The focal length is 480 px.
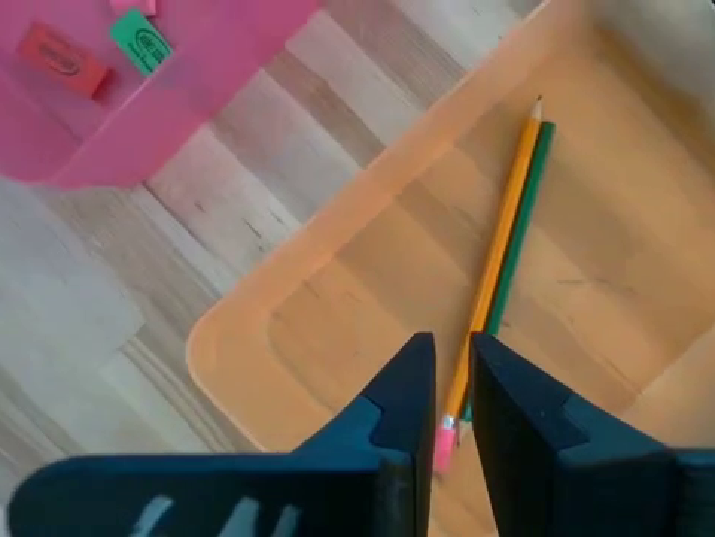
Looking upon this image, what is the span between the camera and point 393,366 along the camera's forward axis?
85 millimetres

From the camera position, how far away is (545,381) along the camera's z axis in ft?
0.251

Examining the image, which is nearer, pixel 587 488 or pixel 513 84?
pixel 587 488

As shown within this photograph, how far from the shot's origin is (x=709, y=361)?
9.43 inches

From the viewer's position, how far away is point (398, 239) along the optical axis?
0.257 m

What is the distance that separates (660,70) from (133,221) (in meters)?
0.282

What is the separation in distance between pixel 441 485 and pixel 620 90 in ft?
0.761

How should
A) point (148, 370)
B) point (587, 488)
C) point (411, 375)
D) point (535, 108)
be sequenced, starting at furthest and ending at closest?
point (148, 370) → point (535, 108) → point (411, 375) → point (587, 488)

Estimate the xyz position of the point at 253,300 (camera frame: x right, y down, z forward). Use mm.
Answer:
(-54, 17, 265)

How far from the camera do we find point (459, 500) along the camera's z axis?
0.256 meters

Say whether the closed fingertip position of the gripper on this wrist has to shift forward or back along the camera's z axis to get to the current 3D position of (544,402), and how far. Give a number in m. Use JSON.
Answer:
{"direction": "back", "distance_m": 0.038}

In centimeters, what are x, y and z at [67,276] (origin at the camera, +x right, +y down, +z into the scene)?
(-15.4, 0.4, 27.6)

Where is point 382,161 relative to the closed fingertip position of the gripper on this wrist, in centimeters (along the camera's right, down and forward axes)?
(-1.1, -6.8, 11.6)

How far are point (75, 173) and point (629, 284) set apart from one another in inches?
10.52

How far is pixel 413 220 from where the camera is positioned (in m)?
0.256

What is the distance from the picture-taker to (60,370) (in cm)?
27.6

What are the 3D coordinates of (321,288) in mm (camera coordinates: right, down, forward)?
(-18, 11, 262)

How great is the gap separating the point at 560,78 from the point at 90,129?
0.252 metres

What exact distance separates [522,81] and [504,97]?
13 mm

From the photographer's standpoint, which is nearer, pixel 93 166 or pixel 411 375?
pixel 411 375

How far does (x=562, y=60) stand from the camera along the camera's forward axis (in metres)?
0.245

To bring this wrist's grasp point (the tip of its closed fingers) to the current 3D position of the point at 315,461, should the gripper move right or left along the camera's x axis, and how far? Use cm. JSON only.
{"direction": "left", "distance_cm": 2.6}

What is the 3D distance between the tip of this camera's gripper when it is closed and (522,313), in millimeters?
158

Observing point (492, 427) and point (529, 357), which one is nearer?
point (492, 427)

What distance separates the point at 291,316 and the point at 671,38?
22.7 centimetres

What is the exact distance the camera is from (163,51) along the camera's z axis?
0.261 metres

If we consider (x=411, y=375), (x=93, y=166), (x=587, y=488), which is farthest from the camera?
(x=93, y=166)
